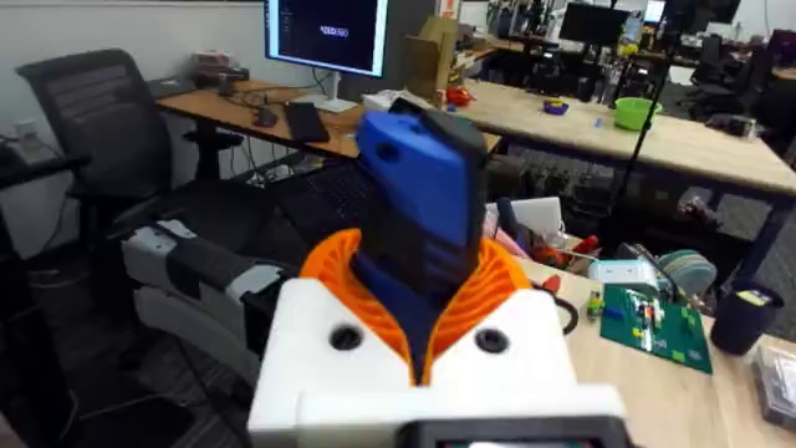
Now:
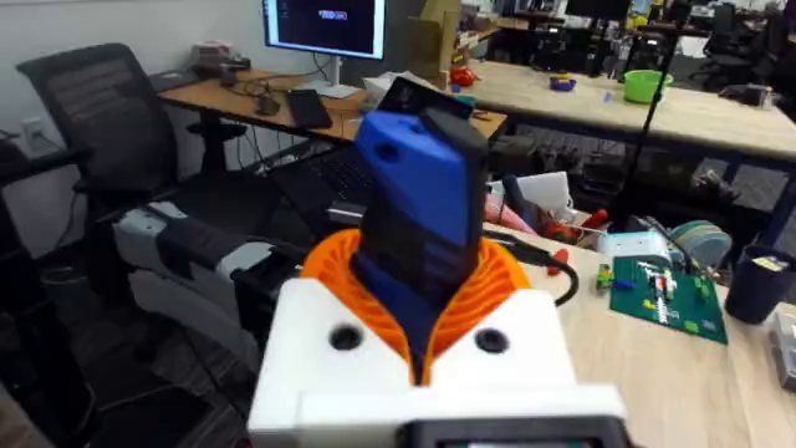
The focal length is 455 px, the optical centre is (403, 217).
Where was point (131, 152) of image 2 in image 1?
[126, 158]
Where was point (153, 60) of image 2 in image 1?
[153, 67]
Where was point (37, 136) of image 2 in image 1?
[31, 137]
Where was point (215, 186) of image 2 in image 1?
[210, 195]
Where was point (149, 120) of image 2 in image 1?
[146, 126]
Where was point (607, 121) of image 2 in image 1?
[597, 145]
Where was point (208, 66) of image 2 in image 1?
[207, 75]
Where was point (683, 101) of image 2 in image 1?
[671, 129]
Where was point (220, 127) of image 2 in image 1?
[216, 136]
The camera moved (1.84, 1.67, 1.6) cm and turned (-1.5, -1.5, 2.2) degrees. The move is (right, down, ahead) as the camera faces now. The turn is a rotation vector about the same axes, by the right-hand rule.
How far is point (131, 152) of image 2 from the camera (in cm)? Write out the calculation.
Match in image 1: (126, 158)
Lens distortion: small
Corrected for the turn = (126, 158) rotated by (1.5, 1.5, -2.2) degrees = (139, 157)
Disparity in x = 139 − 131 = 8 px, too small to triangulate
Depth ≈ 167.1 cm
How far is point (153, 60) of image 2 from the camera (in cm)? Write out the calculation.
Match in image 1: (153, 67)
Lens distortion: small
Corrected for the turn = (153, 67) rotated by (1.5, 1.5, -2.2) degrees = (160, 65)
Disparity in x = 160 − 153 = 7 px, too small to triangulate
Depth ≈ 218.2 cm
